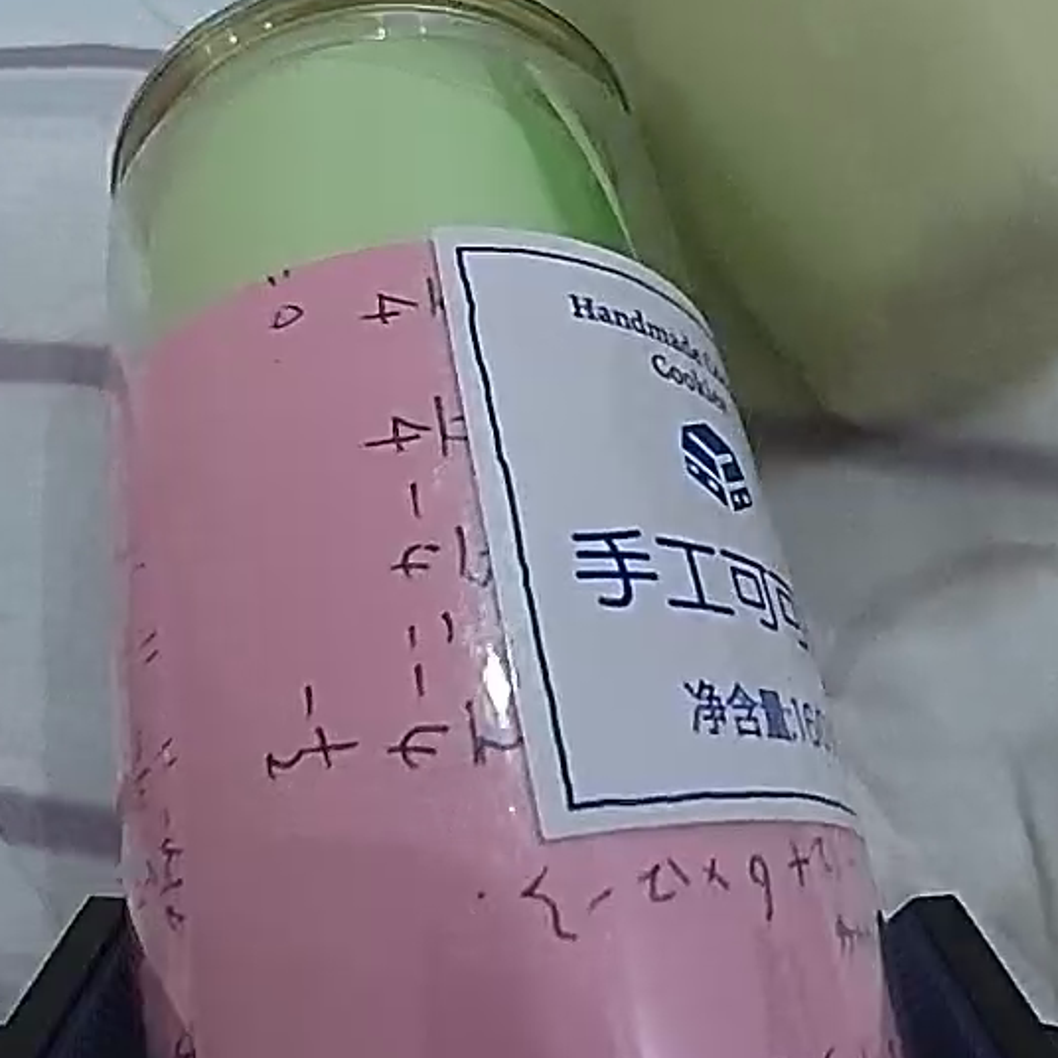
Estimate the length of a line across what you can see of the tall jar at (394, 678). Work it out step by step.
True span ≈ 5.9 cm
Endpoints: (126, 730), (797, 601)
Span in the image = √((797 - 126)² + (730 - 601)²) = 683 px
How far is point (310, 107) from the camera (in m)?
0.11
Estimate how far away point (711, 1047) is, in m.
0.08
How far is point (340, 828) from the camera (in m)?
0.09
